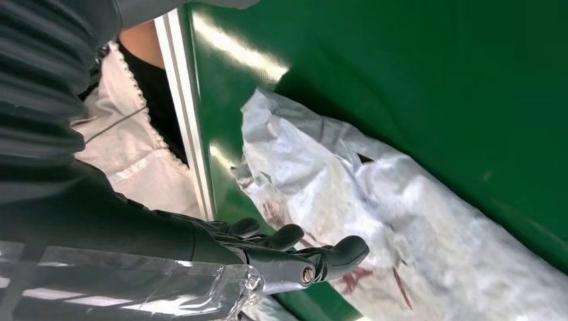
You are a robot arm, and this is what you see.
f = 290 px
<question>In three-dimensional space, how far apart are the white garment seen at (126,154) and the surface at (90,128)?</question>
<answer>4.1in</answer>
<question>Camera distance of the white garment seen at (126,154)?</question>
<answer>30.1in</answer>
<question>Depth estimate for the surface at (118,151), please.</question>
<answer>29.5in</answer>
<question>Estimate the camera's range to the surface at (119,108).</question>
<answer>29.6in</answer>
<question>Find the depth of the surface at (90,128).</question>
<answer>27.8in</answer>
